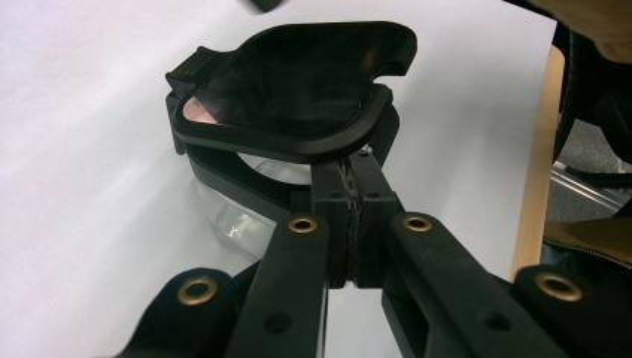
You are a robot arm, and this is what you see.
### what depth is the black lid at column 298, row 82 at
The depth is 5.0 in.

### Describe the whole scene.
A clear container with a black rim sits on a white tabletop with a wooden edge, and a black lid with a dark glossy panel is tilted over it. Black gripper arms with brass-coloured eyelets reach in from the bottom. At the right, past the table edge, there is brown and dark fabric and a grey floor.

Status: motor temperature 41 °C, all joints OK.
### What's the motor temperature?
The motor temperature is 41 °C.

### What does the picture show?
A black gripper is at a black-framed lid with a dark, shiny panel, above a clear container on a white surface.

